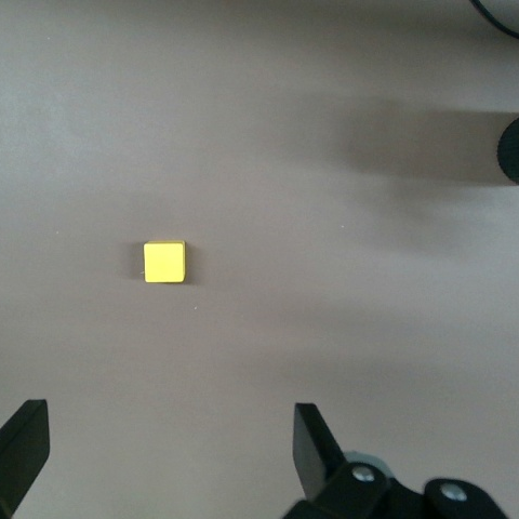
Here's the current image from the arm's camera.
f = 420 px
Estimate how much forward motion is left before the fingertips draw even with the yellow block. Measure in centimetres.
I'd say 37.4cm.
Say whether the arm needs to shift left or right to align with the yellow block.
Left, that's it.
